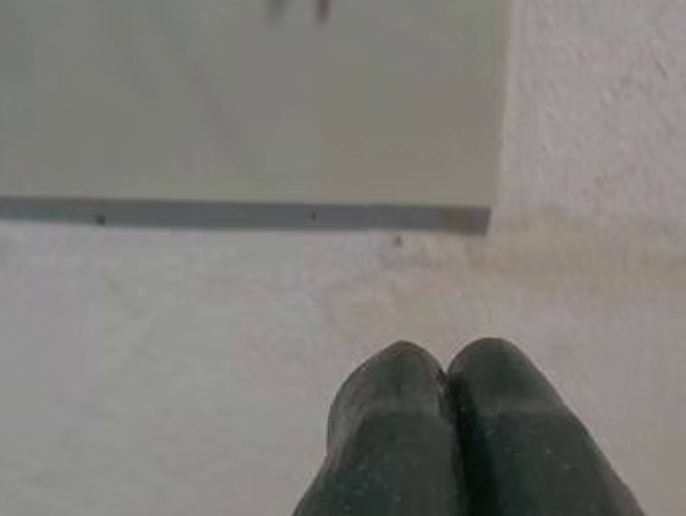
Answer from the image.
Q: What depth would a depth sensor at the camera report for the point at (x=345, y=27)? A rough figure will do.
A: Maybe 30 cm.
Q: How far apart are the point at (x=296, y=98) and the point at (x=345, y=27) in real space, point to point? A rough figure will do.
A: About 3 cm, straight-line.
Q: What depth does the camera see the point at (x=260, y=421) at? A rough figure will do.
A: Looks like 36 cm.
